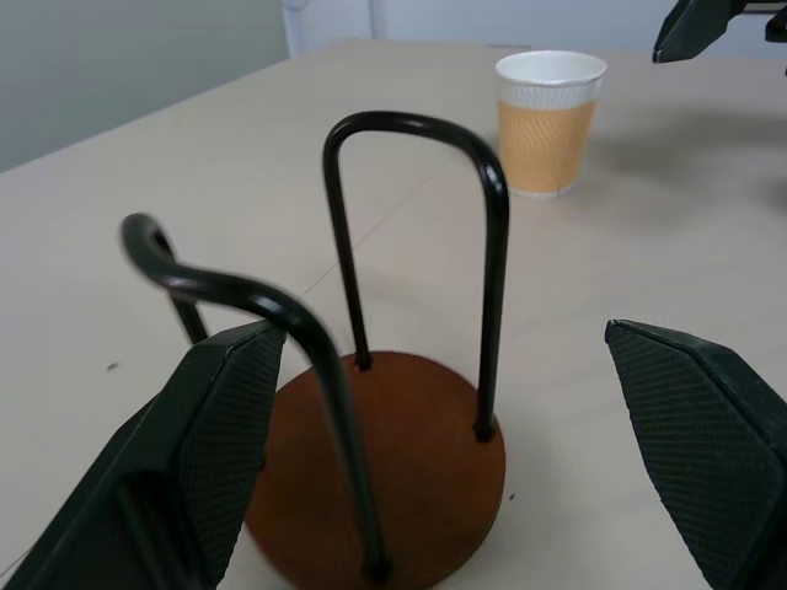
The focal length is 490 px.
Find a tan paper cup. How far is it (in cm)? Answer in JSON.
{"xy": [547, 89], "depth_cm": 30.1}
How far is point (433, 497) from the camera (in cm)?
17.6
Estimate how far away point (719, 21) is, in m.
0.21
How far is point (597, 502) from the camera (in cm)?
17.9
